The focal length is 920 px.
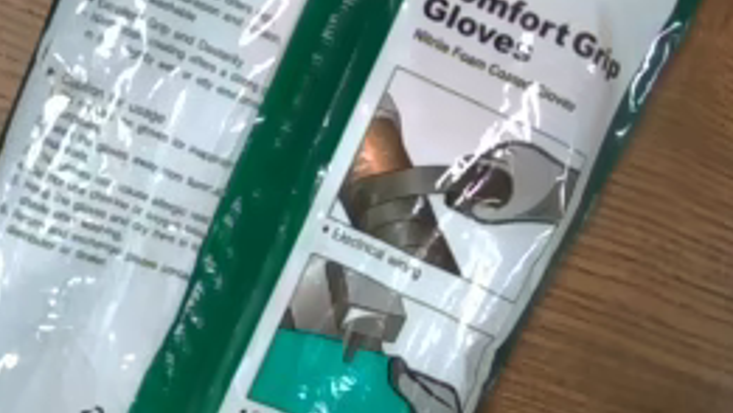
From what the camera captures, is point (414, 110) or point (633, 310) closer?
point (414, 110)

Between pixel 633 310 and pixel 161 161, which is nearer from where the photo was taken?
pixel 161 161

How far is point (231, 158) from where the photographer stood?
0.685ft

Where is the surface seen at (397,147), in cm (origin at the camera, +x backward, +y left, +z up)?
(-21.2, -0.7, 1.4)

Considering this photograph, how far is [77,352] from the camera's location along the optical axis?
0.691 feet

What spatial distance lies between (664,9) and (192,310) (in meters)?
0.14

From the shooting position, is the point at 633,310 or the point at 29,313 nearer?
the point at 29,313

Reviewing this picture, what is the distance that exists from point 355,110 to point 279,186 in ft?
0.08

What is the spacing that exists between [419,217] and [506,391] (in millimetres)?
54

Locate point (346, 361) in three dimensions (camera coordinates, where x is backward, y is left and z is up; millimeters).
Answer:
(-216, 5, -36)

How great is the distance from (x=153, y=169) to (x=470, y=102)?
7.4 cm

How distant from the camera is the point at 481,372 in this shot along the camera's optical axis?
219 mm

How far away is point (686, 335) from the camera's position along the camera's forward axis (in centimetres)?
23.6

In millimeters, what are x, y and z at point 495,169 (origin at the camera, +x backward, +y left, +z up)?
(-214, -30, 9)

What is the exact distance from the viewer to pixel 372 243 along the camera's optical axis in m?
0.21

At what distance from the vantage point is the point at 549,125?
21.6 cm

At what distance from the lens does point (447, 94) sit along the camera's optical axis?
0.693 ft

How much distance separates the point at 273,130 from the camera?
209 mm

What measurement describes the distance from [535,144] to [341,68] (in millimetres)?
49

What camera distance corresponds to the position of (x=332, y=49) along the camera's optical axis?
20.8 centimetres
